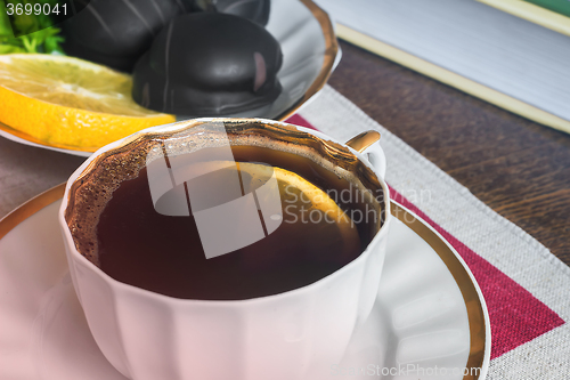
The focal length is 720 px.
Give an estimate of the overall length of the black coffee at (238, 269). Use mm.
~74 mm
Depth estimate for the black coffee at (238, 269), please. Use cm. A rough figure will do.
~17 cm
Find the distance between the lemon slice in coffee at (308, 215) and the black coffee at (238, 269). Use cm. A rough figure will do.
~3 cm
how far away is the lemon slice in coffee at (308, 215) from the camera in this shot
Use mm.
~193 mm
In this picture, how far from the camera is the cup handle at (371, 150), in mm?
~195 mm
